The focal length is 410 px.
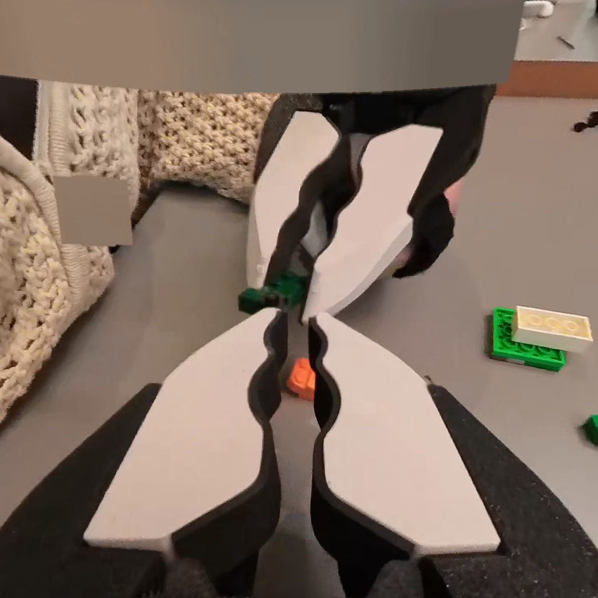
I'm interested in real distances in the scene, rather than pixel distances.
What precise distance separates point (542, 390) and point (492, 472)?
0.478 ft

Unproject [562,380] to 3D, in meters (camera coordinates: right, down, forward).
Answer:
(0.126, 0.041, 0.195)

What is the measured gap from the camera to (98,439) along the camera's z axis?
0.077m

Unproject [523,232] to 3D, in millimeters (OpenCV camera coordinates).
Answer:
(147, -40, 280)

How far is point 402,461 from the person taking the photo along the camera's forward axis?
73mm

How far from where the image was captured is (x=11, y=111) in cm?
17.4

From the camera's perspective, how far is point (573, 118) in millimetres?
399

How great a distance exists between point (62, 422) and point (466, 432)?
18.4 cm

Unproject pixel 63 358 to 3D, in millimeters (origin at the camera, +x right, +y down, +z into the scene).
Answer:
(-126, 34, 217)

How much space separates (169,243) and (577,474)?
26.2cm

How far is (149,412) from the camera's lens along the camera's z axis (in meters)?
0.084

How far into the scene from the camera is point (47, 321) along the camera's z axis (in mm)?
180

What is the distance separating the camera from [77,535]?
0.194 ft

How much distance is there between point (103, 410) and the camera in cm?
19.2

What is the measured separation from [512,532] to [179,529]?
0.052m

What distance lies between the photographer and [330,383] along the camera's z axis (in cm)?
9.4

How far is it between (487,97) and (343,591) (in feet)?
0.635
